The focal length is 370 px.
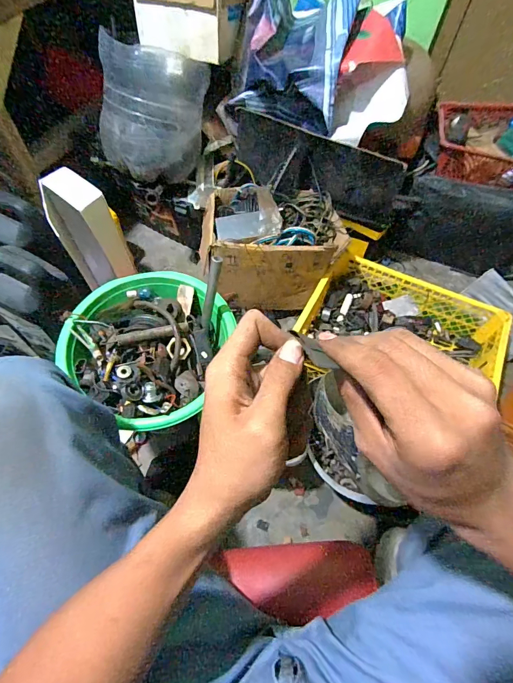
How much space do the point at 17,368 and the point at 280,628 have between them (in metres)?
0.40

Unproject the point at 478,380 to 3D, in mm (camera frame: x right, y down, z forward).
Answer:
(115, 20, 189)

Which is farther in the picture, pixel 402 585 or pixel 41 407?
pixel 402 585

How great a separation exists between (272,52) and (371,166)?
12.80 inches

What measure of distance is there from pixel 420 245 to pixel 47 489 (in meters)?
1.07

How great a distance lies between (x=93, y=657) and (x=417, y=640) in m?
0.29

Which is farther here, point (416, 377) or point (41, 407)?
point (41, 407)

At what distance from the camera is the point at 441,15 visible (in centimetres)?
85.9

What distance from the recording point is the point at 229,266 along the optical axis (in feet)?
2.64

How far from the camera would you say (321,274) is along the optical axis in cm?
86.9

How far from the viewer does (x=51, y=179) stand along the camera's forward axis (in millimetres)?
713

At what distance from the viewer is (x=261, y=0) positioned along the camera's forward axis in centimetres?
74.6

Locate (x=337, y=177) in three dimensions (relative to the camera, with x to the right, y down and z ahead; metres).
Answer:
(0.195, -0.395, 0.880)

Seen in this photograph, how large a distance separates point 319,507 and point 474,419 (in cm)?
64.5

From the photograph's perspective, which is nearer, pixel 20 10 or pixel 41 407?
pixel 41 407

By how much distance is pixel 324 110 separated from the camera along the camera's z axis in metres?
0.75

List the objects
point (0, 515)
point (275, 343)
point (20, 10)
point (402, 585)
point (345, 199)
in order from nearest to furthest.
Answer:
point (275, 343)
point (0, 515)
point (402, 585)
point (20, 10)
point (345, 199)

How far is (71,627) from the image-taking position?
246 mm

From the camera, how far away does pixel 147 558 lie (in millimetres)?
234

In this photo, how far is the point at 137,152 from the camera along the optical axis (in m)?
0.87

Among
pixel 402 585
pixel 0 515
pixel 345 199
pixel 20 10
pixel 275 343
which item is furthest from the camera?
pixel 345 199

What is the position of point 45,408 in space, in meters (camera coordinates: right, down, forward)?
(-0.192, 0.061, 0.333)

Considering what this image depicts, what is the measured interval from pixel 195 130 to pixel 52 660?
97.9 cm
